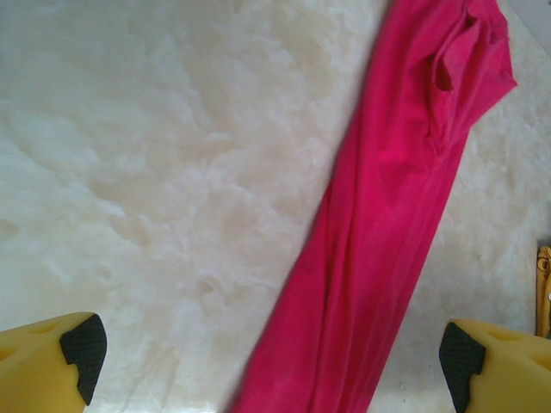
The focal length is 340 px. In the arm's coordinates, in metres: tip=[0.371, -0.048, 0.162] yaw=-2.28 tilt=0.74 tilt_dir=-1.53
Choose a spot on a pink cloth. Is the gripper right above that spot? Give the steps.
Pink cloth: at (441, 70)
Going straight down, the gripper lands at: (145, 265)
Error right in the picture ≈ 0.258 m
Error up in the picture ≈ 0.171 m
Picture right, in the arm's axes = (cos(yaw), sin(yaw)) = (cos(-2.28), sin(-2.28)) = (-0.651, -0.759)
Picture up, in the arm's axes = (-sin(yaw), cos(yaw)) = (0.759, -0.651)
Move = error right × picture right + error up × picture up = 0.258 × (-0.651, -0.759) + 0.171 × (0.759, -0.651) = (-0.038, -0.307) m
New position = tip + move = (0.371, -0.048) + (-0.038, -0.307) = (0.333, -0.355) m
Distance to move = √((-0.038)² + (-0.307)²) = 0.309 m
Lined up (within 0.02 m)? 0.309 ≥ 0.02, so no
